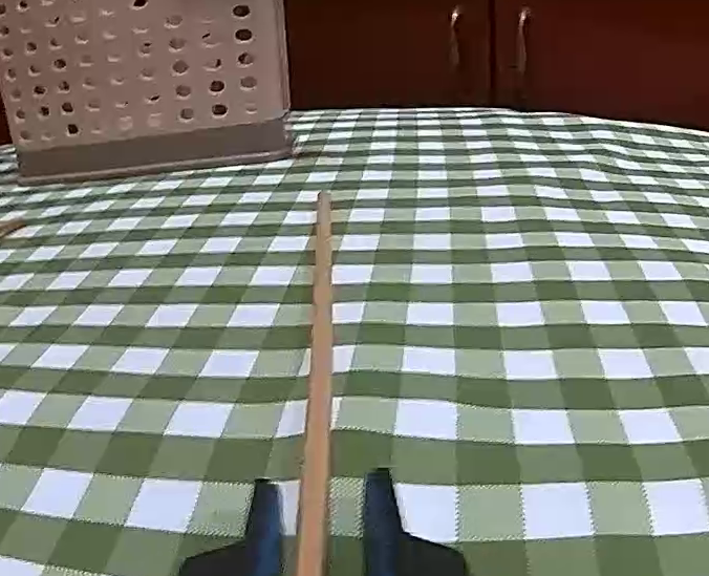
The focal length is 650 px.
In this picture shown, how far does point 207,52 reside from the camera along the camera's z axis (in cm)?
34.0

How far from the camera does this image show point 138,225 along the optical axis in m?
0.29

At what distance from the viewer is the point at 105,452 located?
0.15m

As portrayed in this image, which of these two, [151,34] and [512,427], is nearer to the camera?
[512,427]

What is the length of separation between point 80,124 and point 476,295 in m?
0.27

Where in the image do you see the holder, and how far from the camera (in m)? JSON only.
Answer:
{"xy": [146, 64], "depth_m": 0.341}

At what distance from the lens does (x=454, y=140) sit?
1.282 ft

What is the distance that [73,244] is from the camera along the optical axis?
28.0cm

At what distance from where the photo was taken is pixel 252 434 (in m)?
0.15

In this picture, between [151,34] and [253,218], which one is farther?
[151,34]

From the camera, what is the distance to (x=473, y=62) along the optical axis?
0.66 meters

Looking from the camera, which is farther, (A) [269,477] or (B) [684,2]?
(B) [684,2]

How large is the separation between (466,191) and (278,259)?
4.24 inches

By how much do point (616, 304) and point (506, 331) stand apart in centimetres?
4.4

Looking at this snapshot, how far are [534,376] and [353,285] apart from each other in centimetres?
7.8

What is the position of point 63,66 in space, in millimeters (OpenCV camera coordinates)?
(-172, -137, 345)

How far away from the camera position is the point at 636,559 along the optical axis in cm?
11.3

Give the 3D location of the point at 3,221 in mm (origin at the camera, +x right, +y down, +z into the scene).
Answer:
(-190, -39, 314)
